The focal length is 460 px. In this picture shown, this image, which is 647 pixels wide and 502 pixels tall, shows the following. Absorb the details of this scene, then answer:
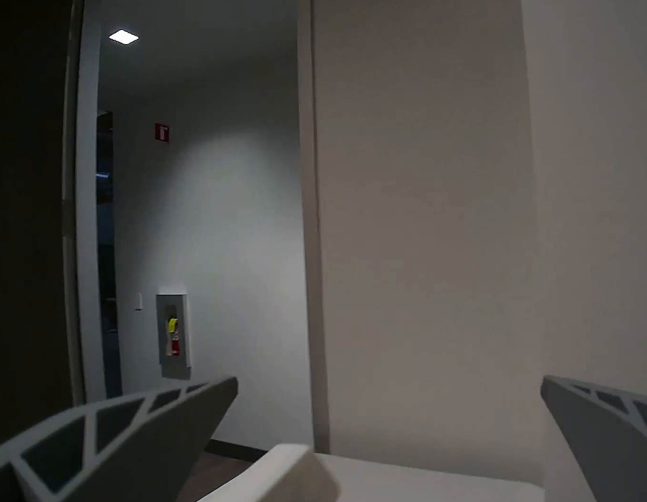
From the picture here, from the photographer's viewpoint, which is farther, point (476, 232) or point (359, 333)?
point (359, 333)

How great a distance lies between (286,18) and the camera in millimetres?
2461

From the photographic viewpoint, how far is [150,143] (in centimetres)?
360.0

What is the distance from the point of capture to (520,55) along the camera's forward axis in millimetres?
684

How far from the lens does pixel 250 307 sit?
3.051m

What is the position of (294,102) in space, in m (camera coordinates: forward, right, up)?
(2.779, -0.181, 0.888)

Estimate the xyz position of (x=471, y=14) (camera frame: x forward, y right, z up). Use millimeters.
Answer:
(726, 241, 397)

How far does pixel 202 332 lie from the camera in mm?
3325

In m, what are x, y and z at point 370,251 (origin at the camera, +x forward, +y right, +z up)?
(0.835, 0.083, -0.001)

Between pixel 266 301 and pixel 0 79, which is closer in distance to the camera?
pixel 0 79

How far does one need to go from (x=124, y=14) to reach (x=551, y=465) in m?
2.903

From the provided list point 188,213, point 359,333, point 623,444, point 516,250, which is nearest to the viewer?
point 623,444

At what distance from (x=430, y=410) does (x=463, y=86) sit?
55.5cm

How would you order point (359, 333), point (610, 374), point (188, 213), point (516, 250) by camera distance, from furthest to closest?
point (188, 213), point (359, 333), point (516, 250), point (610, 374)

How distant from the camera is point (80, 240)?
1.457 metres

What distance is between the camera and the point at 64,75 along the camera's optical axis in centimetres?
138.0

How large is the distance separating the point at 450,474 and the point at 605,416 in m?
0.702

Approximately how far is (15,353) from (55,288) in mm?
214

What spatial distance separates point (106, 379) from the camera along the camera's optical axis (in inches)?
153.42

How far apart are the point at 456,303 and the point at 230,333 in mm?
2602

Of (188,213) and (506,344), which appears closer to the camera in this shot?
(506,344)

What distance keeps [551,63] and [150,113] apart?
3644 millimetres

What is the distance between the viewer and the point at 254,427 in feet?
10.078
